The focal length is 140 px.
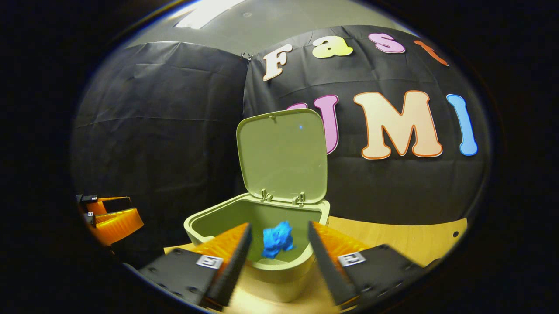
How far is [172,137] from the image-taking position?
2.018 ft

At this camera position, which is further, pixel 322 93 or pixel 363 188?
pixel 322 93

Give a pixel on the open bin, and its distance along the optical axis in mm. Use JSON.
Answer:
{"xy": [209, 224], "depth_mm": 228}

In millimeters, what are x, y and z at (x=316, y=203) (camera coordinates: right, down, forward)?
(79, 103, 277)

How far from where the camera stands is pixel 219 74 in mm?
720

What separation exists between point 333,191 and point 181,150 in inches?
33.53

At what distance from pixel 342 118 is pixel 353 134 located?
0.092 meters

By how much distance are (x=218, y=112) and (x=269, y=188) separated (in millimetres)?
710

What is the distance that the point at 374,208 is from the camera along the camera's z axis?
467 mm

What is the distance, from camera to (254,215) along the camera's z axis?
1.116 ft

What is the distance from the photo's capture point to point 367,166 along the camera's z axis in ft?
1.598

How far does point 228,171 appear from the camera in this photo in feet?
2.818

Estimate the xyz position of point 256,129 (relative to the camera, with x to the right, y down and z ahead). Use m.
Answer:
(-0.050, -0.076, 0.293)

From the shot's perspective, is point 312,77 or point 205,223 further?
point 312,77

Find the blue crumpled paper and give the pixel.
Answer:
(277, 244)

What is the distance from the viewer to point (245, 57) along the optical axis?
0.869 metres

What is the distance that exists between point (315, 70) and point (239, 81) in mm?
584

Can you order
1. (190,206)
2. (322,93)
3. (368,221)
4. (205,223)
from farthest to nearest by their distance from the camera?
(190,206) → (322,93) → (368,221) → (205,223)

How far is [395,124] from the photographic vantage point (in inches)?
15.17
